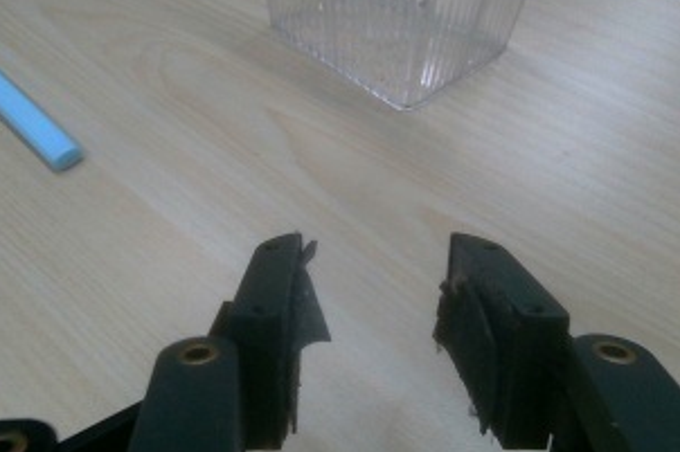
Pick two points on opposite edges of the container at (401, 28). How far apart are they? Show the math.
Actual span ≈ 10.8 cm
Edge pixels: (287, 40), (507, 40)
Apparent span = 507 − 287 = 220 px
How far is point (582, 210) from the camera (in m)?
0.183
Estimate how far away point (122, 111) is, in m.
0.220
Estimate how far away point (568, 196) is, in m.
0.187
